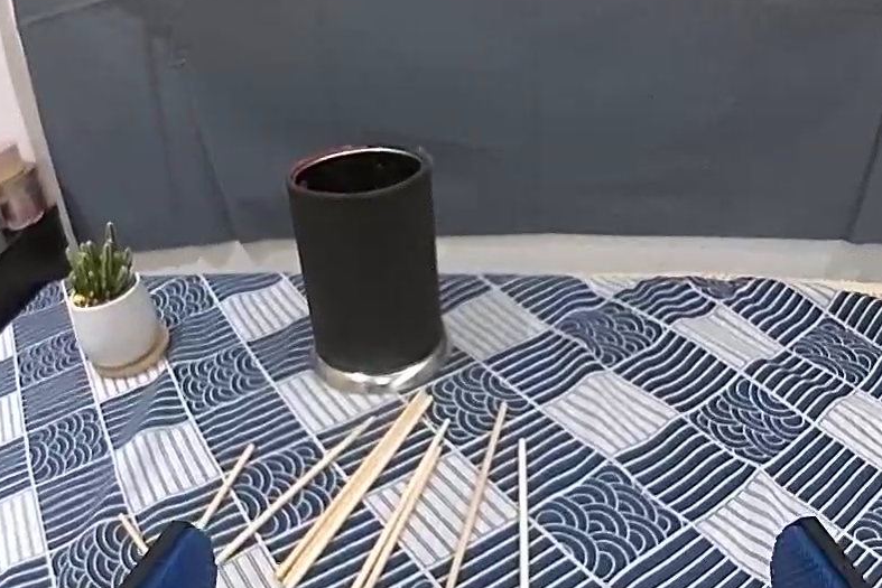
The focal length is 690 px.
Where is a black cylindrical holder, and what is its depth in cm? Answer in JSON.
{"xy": [364, 217], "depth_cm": 46.1}
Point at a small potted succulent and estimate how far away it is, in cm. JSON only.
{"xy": [115, 324], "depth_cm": 53.3}
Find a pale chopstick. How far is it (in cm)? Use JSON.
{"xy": [476, 496], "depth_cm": 43.6}
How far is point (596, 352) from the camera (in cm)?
56.4
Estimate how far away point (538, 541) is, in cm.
40.9
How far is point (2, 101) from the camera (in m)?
0.66
